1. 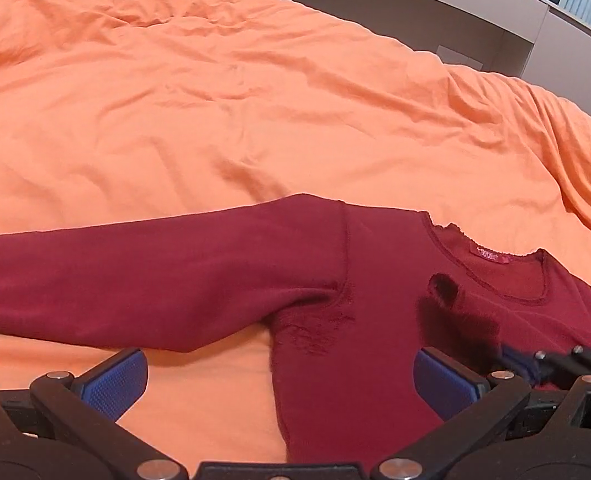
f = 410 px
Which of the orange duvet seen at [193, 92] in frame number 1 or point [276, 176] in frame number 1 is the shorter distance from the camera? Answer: Point [276, 176] in frame number 1.
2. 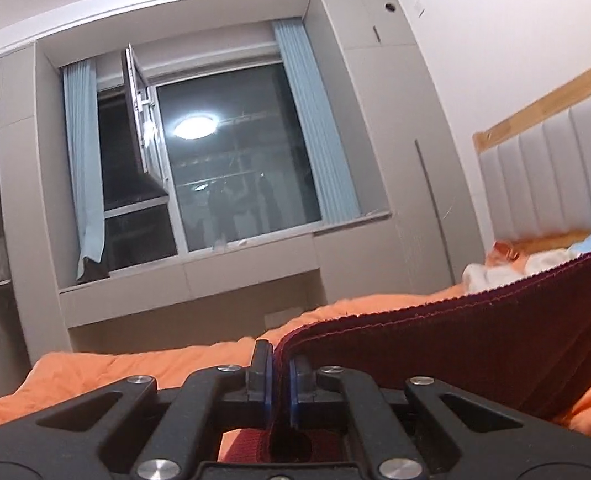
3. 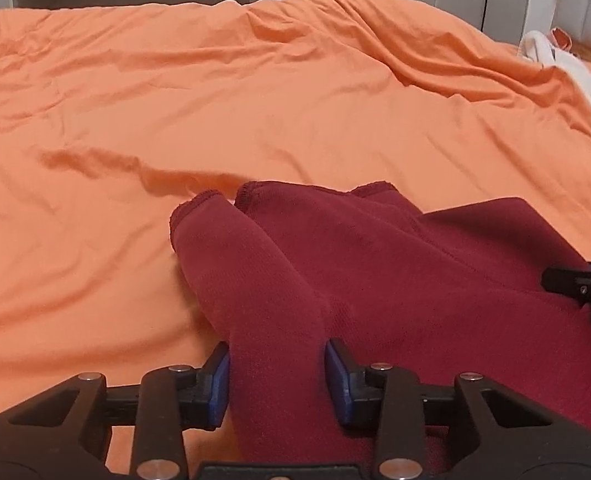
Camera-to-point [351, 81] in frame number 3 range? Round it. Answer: 25in.
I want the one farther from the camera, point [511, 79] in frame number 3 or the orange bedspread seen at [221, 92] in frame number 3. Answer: Point [511, 79] in frame number 3.
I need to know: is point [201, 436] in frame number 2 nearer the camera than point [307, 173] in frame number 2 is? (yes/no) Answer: Yes.
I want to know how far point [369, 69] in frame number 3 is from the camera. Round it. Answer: 28in.
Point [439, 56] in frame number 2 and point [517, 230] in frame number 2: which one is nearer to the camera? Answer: Point [517, 230] in frame number 2.
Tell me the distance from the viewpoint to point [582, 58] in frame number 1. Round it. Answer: 50in.
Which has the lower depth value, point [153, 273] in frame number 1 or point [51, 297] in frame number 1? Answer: Point [51, 297] in frame number 1.
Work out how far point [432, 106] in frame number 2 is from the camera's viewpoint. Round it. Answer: 93in.
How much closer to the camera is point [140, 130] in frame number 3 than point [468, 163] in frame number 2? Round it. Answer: 72in.
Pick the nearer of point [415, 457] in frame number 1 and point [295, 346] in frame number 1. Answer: Point [415, 457] in frame number 1.
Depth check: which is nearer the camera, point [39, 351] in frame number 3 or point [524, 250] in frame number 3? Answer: Point [39, 351] in frame number 3.
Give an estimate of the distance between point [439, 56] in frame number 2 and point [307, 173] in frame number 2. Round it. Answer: 52in.
